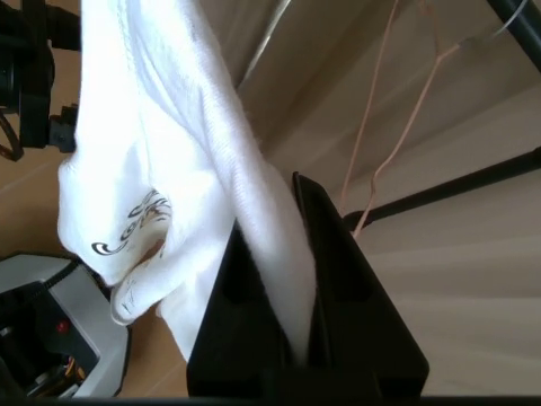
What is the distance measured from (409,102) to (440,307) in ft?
1.896

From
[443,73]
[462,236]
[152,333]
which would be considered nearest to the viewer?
[443,73]

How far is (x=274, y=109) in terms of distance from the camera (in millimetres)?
1002

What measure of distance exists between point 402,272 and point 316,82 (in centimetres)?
55.8

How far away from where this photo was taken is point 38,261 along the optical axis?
2.906 ft

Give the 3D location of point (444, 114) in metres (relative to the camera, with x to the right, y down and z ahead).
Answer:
(0.302, -0.154, 0.641)

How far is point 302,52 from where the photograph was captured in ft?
2.602

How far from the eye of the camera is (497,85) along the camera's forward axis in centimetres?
54.5

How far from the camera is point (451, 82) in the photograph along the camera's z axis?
0.598 meters

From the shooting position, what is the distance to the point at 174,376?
1.197 m

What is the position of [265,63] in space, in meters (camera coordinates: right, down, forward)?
(-0.015, -0.350, 0.910)

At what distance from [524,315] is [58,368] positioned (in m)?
1.105

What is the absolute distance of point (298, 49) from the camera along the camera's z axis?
31.32 inches

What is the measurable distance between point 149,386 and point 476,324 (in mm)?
984

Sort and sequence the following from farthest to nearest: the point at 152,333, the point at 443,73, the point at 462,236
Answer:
the point at 152,333 > the point at 462,236 > the point at 443,73

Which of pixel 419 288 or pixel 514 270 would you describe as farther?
pixel 419 288

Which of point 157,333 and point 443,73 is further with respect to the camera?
point 157,333

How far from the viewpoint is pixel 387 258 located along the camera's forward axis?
1.025 m

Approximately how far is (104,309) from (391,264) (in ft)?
2.559

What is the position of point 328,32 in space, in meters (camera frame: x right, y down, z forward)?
(0.113, -0.336, 0.715)

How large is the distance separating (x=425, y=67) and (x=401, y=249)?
1.620ft

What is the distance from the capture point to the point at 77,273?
0.906 metres
